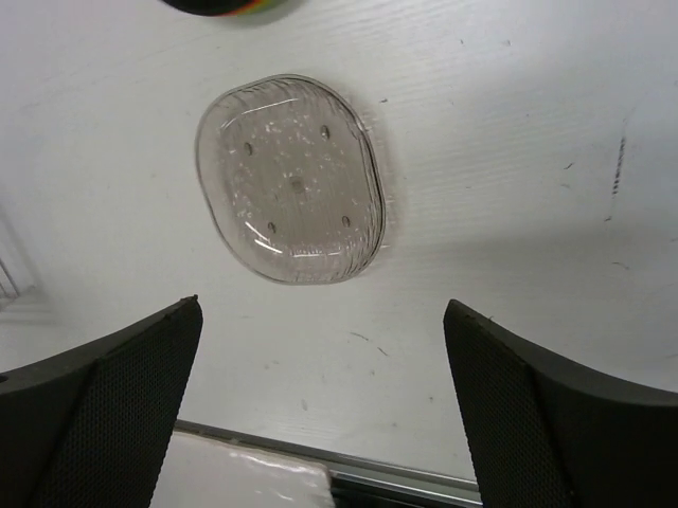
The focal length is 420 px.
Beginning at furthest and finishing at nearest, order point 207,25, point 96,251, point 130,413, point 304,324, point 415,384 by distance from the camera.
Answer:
point 96,251
point 304,324
point 415,384
point 207,25
point 130,413

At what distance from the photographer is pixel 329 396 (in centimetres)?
38.4

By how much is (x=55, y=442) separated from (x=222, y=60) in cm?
27.5

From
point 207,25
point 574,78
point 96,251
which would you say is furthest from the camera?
point 96,251

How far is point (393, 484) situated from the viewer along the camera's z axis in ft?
1.31

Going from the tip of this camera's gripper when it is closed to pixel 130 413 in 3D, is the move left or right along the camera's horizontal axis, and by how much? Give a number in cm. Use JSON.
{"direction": "left", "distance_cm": 4.4}

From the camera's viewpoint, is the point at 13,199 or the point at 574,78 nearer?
the point at 574,78

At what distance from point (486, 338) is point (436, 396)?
9.63 inches

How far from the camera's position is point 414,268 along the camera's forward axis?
291 mm

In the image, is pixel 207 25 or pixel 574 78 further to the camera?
pixel 207 25

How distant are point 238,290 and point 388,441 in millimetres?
193

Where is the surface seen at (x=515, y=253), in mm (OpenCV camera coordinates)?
(109, -4, 257)

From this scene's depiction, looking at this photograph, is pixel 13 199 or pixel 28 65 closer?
pixel 28 65

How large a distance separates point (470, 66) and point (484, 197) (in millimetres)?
74

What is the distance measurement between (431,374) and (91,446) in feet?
0.90

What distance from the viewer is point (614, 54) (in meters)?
0.20

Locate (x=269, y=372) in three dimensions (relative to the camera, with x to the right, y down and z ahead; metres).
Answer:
(-0.068, 0.109, 0.406)

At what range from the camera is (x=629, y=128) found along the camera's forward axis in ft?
0.68

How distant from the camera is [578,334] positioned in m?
0.26

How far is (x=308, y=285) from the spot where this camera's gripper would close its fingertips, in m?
0.19

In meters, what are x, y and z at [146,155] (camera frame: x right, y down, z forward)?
(-0.166, -0.091, 0.354)

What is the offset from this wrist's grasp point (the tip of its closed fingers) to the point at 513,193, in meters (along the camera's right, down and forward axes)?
(0.108, -0.056, 0.093)

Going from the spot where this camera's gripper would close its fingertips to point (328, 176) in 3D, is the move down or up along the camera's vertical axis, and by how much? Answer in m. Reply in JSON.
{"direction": "up", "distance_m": 0.075}

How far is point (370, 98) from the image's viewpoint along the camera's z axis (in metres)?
0.26

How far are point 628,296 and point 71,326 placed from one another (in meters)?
0.60

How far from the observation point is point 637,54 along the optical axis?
0.19m

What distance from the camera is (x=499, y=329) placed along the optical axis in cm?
10.8
